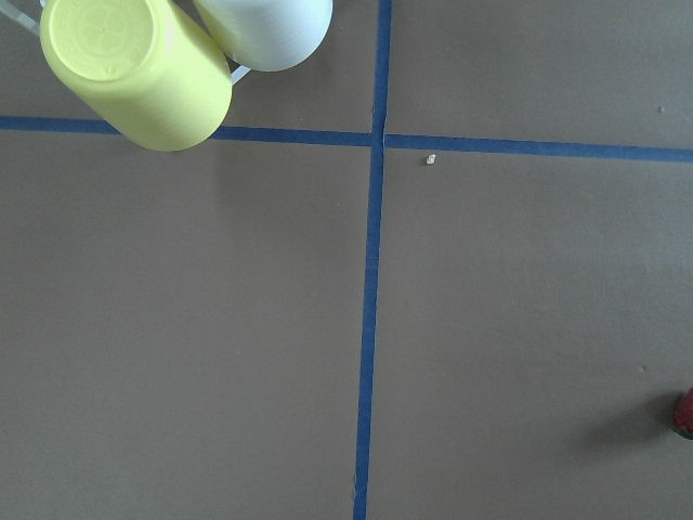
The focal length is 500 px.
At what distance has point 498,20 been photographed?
363 millimetres

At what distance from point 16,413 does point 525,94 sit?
444mm

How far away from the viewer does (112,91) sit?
21.2 cm

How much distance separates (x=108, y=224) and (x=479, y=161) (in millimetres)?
275

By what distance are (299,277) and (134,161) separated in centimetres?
14.7

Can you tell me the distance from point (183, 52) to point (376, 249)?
7.60 inches

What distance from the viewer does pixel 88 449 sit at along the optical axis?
376mm

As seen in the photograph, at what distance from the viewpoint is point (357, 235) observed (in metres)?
0.370

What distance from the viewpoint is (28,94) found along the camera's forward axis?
1.197ft

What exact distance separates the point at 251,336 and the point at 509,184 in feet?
0.721

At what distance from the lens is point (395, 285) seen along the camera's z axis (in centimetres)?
37.2

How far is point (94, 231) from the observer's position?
369mm

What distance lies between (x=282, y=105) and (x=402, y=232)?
0.127 metres

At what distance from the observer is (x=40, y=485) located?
0.377 m

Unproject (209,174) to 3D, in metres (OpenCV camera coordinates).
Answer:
(-0.100, -0.064, 0.368)

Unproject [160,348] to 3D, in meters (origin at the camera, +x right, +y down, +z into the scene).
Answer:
(-0.138, 0.063, 0.373)

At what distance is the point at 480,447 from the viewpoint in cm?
37.7

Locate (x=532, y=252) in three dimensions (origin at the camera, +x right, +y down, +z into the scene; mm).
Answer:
(136, -7, 371)
